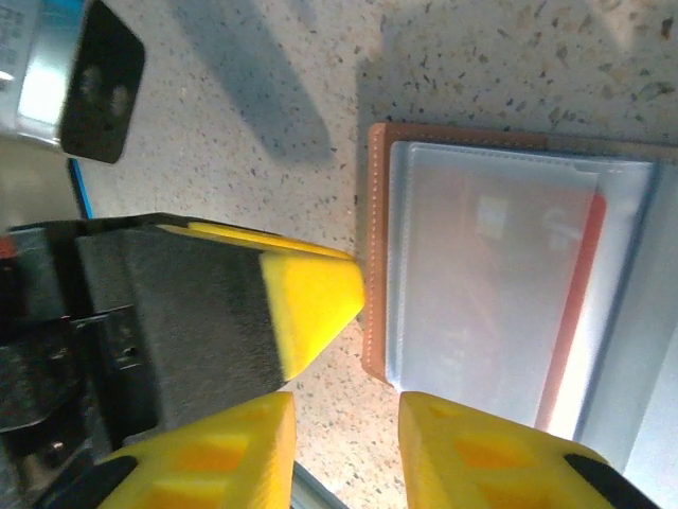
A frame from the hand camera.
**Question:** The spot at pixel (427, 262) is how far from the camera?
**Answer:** 13.3 centimeters or so.

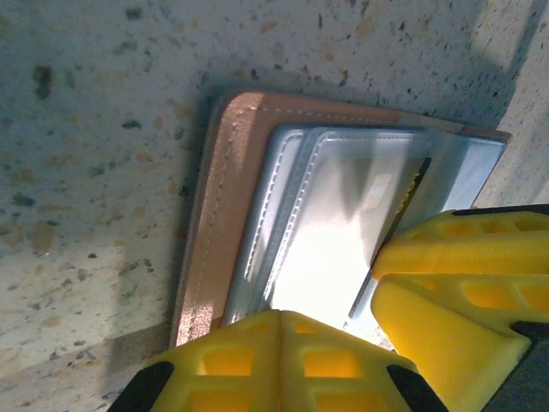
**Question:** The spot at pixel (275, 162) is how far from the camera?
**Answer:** 6.6 centimeters or so.

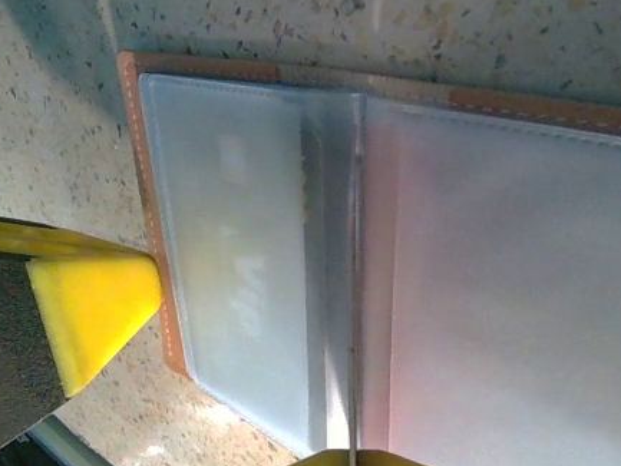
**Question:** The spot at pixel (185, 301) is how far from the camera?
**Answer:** 16.5 centimeters or so.

